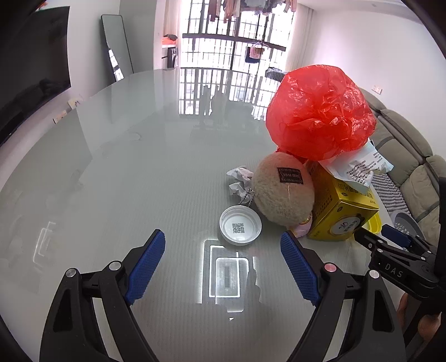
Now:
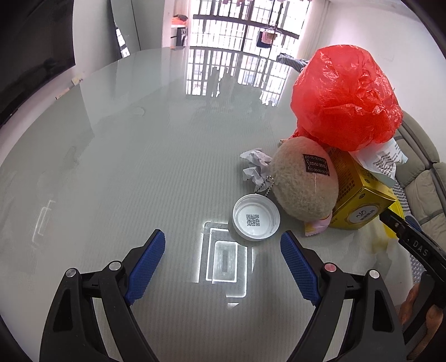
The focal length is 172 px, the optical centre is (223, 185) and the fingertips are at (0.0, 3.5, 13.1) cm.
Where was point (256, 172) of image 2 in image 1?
[240, 186]
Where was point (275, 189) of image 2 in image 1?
[256, 199]
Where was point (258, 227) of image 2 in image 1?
[243, 233]
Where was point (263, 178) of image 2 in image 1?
[246, 191]
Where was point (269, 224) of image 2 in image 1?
[253, 230]
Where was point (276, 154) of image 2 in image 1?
[256, 170]
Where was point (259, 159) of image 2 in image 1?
[242, 175]
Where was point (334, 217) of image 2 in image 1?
[316, 229]
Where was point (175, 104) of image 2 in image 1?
[170, 124]
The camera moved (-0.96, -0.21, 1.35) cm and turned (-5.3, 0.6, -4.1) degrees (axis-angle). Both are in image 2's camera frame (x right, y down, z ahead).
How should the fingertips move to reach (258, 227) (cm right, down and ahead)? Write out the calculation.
Same point in image 1: (243, 233)
Lens distortion: too large to triangulate
Depth by eye ≈ 13.4 cm
Right of the camera = (x - centre x) × depth / focal length = (258 - 223) × 13.4 / 172 = 2.7 cm
Down from the camera = (y - centre y) × depth / focal length = (227 - 185) × 13.4 / 172 = 3.3 cm
Offset = (right, down, depth) - fingertips = (2.7, 3.3, 13.4) - (0.0, 3.5, 13.1) = (2.7, -0.2, 0.3) cm
Between the fingers? maybe
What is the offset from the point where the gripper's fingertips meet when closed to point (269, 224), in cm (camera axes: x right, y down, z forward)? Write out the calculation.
Same point in image 1: (253, 230)
Lens distortion: too large to triangulate
Depth by eye ≈ 13.7 cm
Right of the camera ≈ 3.8 cm
Down from the camera ≈ 3.2 cm
Offset = (right, down, depth) - fingertips = (3.8, 3.2, 13.7) - (0.0, 3.5, 13.1) = (3.8, -0.3, 0.6) cm
Between the fingers? maybe
